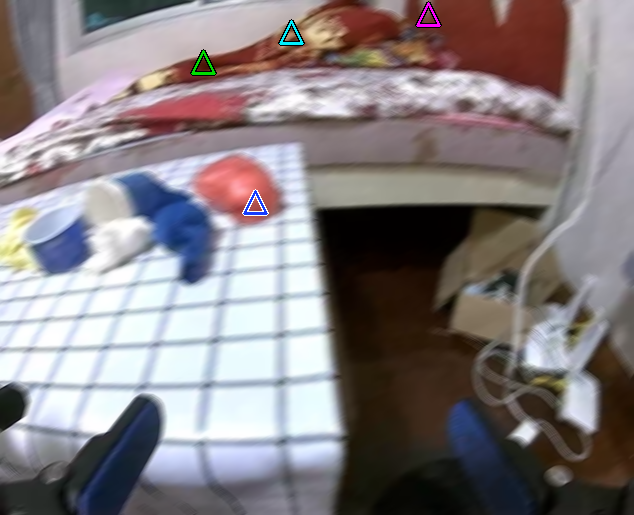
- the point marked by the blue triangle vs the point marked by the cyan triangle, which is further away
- I think the point marked by the cyan triangle.
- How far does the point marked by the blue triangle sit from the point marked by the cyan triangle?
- I get 1562 millimeters.
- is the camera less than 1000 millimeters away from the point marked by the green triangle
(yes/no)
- no
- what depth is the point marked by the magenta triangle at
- Estimated at 1348 millimeters.
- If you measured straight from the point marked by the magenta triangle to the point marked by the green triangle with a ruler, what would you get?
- I'd say 1101 millimeters.
